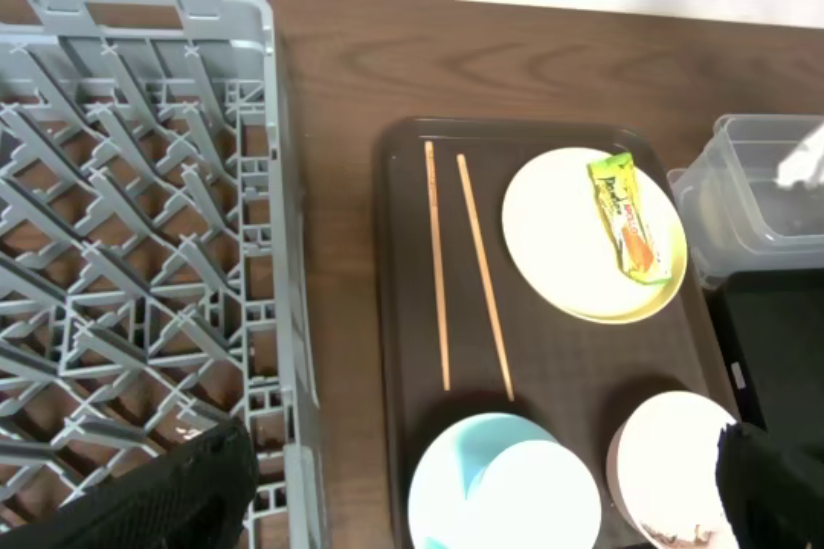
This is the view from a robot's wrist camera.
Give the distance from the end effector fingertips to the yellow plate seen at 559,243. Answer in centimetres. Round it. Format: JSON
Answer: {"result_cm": 39}
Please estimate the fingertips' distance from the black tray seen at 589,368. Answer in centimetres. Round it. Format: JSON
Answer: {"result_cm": 35}
